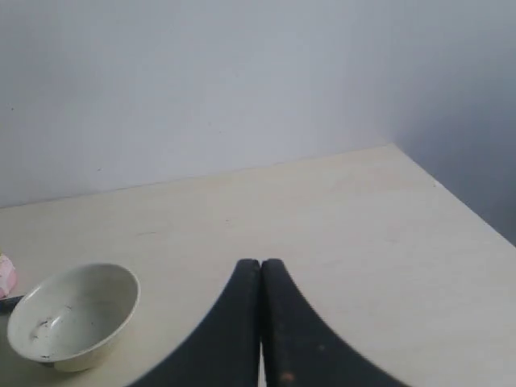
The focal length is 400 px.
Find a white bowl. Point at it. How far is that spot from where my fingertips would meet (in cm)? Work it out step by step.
Where the fingertips would meet: pixel (261, 289), depth ≈ 12.0 cm
White bowl: pixel (73, 315), depth ≈ 44.7 cm
Forward = object depth - fingertip depth = 44.7 - 12.0 = 32.7 cm
Right of the fingertips ≈ -20.5 cm
Down from the fingertips ≈ 12.0 cm
Total distance = √(forward² + right² + down²) = √(32.7² + (-20.5)² + 12.0²) = 40.4 cm
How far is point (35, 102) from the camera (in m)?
0.580
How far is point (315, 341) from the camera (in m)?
0.075
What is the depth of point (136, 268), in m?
0.521
